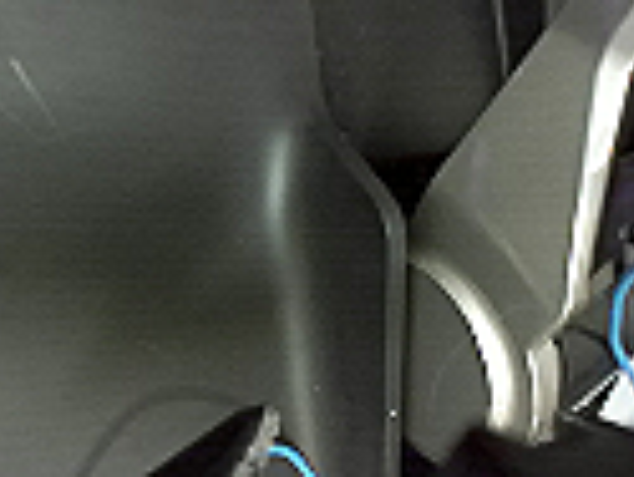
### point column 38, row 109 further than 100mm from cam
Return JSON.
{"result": true}

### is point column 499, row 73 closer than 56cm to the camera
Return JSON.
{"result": true}

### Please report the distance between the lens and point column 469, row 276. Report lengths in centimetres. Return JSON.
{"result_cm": 18}

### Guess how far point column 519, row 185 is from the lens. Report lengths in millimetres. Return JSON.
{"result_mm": 166}

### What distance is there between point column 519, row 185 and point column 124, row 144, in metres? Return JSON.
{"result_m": 0.14}

